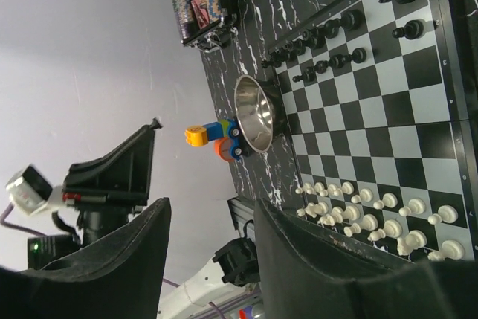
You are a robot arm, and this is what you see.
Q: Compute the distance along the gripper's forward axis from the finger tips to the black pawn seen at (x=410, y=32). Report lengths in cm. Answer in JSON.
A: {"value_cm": 17.5}
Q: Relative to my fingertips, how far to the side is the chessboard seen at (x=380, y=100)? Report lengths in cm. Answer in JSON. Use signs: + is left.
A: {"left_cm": -16.8}
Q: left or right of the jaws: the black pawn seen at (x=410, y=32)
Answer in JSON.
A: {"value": "right"}
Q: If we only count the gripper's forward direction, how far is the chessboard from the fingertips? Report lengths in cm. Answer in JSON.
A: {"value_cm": 17.8}
